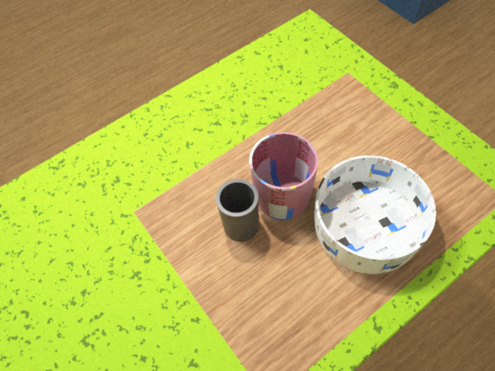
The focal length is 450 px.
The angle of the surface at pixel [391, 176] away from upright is 3°.
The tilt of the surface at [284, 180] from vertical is 90°.
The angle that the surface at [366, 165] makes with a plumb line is 1°.
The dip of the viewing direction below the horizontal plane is 59°.
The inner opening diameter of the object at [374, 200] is 14.1 centimetres.
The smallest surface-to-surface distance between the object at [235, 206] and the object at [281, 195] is 0.4 centimetres.
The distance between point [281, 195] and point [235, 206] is 9.1 centimetres.
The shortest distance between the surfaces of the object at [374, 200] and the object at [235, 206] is 7.2 centimetres.
